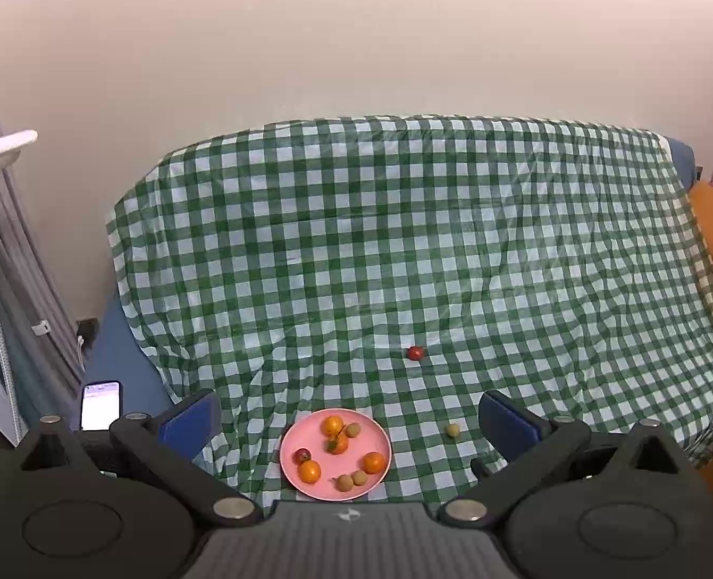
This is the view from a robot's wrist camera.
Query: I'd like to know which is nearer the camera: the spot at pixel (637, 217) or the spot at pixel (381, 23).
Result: The spot at pixel (381, 23).
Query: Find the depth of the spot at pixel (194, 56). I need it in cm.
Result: 75.6cm.
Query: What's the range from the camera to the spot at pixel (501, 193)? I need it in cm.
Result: 94.1cm.
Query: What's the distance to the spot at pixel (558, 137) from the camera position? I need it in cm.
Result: 95.0cm.
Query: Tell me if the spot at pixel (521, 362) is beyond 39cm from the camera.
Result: Yep.
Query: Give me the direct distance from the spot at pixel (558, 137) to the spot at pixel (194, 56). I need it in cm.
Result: 97.7cm.
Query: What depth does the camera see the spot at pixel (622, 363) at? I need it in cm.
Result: 80.0cm.
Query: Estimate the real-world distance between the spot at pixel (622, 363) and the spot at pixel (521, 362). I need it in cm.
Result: 28.0cm.
